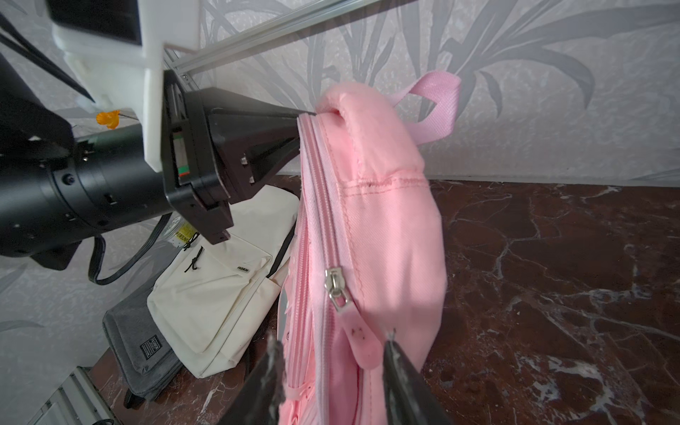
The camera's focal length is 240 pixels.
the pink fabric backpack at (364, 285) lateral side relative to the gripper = Right.
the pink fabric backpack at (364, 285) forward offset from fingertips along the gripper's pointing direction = 3cm.
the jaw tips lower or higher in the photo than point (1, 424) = Higher.
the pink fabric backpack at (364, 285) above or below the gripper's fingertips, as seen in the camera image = Above.
